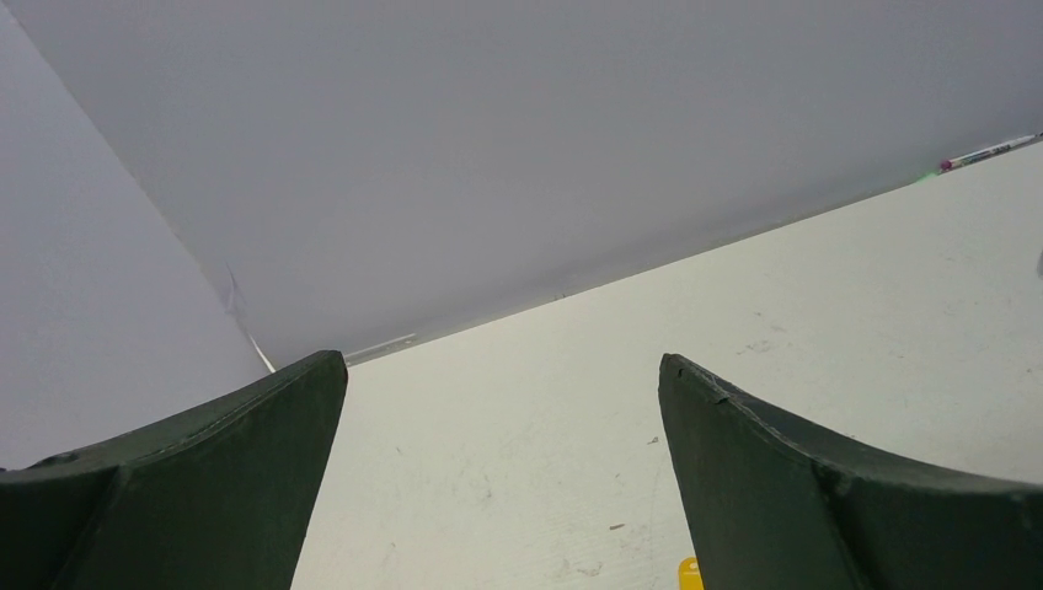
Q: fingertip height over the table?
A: around 0.30 metres
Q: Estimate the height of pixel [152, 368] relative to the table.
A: around 0.16 metres
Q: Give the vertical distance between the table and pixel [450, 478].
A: around 0.00 metres
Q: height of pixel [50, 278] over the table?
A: around 0.29 metres
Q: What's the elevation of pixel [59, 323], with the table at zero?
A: around 0.26 metres
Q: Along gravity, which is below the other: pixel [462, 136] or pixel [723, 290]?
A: pixel [723, 290]
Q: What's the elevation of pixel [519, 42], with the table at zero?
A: around 0.32 metres
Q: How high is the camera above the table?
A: around 0.39 metres
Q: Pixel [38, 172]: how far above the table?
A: around 0.37 metres
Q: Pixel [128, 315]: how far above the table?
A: around 0.22 metres
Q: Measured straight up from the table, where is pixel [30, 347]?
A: around 0.26 metres
